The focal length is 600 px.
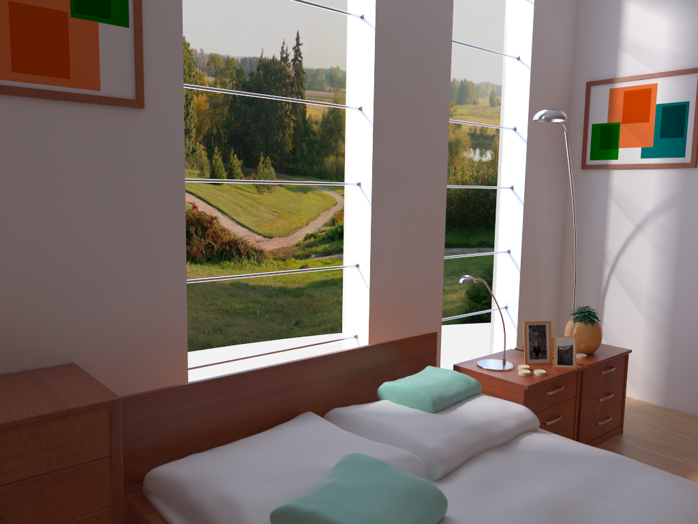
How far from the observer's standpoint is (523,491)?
1.79 metres

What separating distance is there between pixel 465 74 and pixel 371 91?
116 inches

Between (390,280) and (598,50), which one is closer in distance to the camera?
(390,280)

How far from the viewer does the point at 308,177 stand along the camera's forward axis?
486cm

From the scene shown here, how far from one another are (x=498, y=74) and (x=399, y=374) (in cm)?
370

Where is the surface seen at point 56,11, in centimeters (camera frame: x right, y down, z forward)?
(-87, -74, 180)

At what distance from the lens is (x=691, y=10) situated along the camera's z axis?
3172mm

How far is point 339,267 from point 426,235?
19.9 inches

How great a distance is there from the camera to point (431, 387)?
2.25m

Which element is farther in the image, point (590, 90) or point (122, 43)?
point (590, 90)

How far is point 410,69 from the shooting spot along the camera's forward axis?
2783 millimetres

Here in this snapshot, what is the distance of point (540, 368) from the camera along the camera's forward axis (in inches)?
103

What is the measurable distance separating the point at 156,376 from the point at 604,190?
2766 millimetres

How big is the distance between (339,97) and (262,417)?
11.0 ft

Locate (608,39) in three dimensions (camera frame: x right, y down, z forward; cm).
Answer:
(151, -129, 351)

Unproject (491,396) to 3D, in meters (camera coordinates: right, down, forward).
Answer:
(0.55, 0.52, 2.35)

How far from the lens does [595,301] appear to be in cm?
368

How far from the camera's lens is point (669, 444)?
2.90m

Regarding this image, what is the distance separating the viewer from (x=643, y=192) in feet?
11.2

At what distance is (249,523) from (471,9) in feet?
16.0

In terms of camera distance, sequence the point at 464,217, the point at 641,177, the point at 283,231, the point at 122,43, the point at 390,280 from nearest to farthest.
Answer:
the point at 122,43 → the point at 390,280 → the point at 641,177 → the point at 283,231 → the point at 464,217

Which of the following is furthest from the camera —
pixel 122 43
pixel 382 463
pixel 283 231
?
pixel 283 231

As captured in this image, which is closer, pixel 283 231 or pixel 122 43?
pixel 122 43
